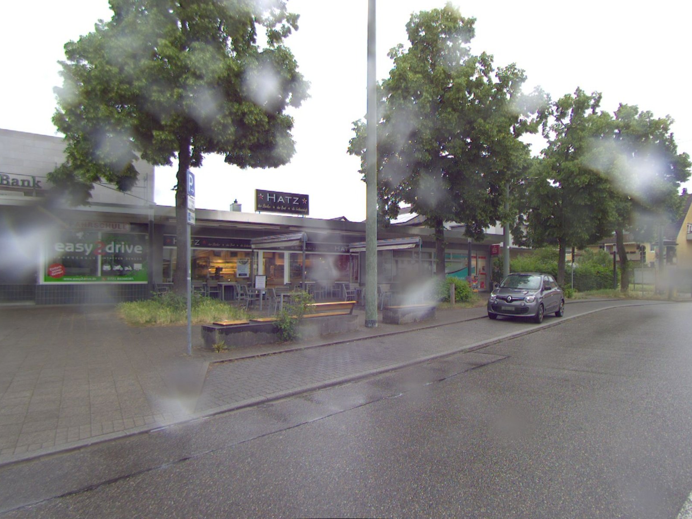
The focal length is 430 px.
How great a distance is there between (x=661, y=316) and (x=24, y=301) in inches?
782

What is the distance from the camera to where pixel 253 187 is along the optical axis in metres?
20.0

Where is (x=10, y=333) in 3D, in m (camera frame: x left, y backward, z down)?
(7.31, -9.25, 1.55)

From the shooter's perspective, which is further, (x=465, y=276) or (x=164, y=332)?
(x=465, y=276)

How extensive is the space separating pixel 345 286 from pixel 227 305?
28.4ft

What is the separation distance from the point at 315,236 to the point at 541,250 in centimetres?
2153

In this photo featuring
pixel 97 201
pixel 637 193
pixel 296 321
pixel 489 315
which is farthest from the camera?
pixel 637 193

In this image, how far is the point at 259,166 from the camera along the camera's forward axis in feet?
49.3

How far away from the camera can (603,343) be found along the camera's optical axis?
9.07 metres

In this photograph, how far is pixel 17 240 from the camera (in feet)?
56.8

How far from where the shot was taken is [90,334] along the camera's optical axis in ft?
30.4

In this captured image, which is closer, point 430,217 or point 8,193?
point 8,193

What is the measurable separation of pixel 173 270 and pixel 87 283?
20.1ft

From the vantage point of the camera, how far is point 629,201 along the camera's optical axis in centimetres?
2824

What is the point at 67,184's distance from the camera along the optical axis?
1298cm

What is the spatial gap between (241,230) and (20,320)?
1045 centimetres

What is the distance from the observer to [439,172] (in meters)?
19.7

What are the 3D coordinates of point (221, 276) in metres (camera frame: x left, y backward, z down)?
(6.85, -23.40, 0.89)

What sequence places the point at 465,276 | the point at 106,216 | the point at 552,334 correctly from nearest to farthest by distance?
the point at 552,334 → the point at 106,216 → the point at 465,276

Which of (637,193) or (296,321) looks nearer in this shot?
(296,321)

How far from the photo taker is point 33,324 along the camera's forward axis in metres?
10.7

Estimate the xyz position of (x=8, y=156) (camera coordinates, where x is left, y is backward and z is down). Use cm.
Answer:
(1243, -1567, -363)

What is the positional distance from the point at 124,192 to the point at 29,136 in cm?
366
